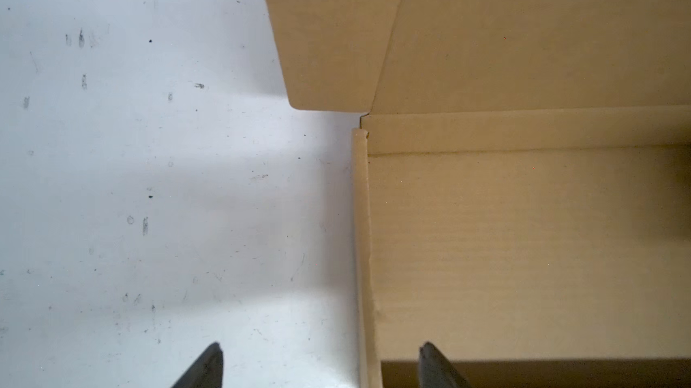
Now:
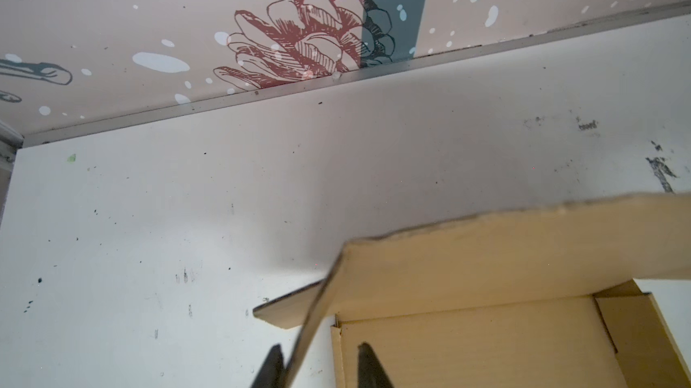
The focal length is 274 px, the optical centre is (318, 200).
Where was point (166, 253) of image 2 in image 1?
[54, 6]
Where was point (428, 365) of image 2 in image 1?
[401, 181]
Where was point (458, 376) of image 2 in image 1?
[434, 195]
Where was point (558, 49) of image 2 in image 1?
out of view
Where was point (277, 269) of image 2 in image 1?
[219, 54]
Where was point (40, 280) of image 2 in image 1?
out of view
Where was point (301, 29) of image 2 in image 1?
out of view
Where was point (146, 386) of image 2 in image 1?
[3, 165]
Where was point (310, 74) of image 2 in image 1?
out of view
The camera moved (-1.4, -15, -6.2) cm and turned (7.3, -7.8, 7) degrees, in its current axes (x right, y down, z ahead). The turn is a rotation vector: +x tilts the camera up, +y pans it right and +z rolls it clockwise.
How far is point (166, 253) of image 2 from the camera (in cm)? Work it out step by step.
Match in image 1: (54, 6)
Lens distortion: small, but non-square pixels can throw off triangulation
Estimated depth: about 32.6 cm
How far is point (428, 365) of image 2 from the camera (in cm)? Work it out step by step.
Match in image 1: (401, 181)
Lens distortion: small, but non-square pixels can throw off triangulation
Estimated depth: about 26.9 cm
